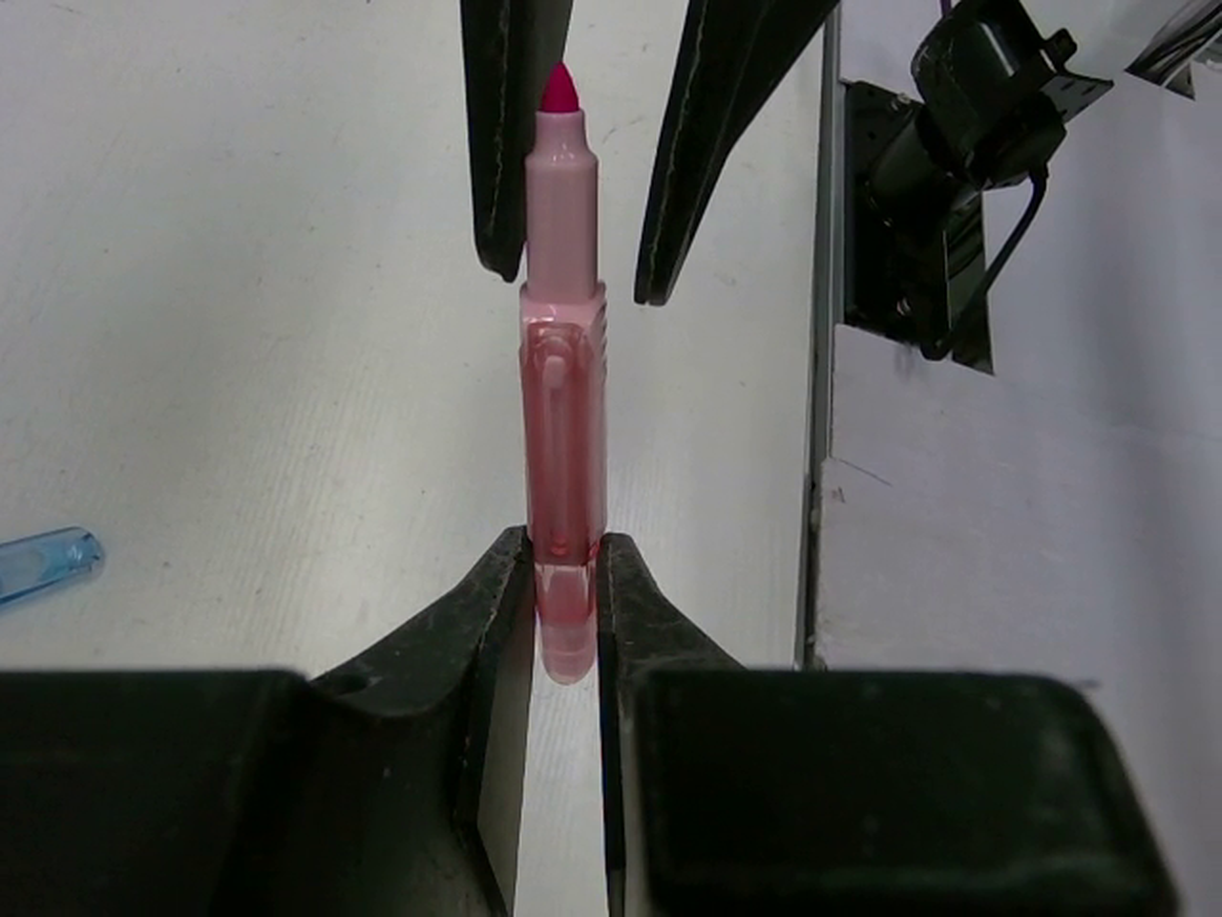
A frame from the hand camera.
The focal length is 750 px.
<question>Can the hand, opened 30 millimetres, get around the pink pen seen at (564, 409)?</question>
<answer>Yes.</answer>
